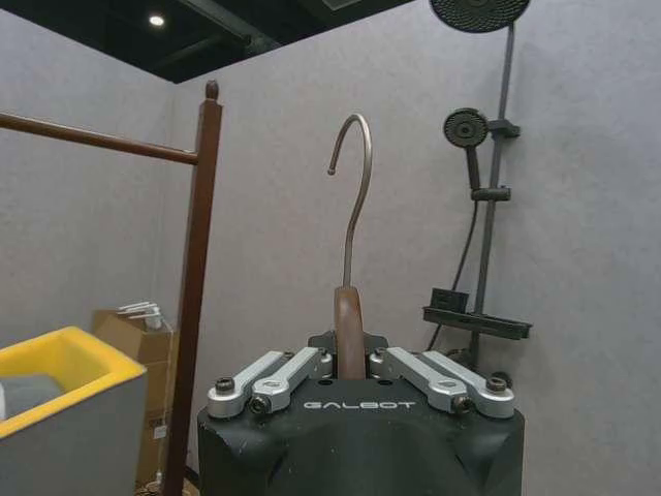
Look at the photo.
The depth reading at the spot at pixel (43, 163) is 2.01 m.
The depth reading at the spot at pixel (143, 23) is 4.46 m.
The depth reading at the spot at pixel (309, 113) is 1.71 m.
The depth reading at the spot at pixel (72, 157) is 2.09 m.
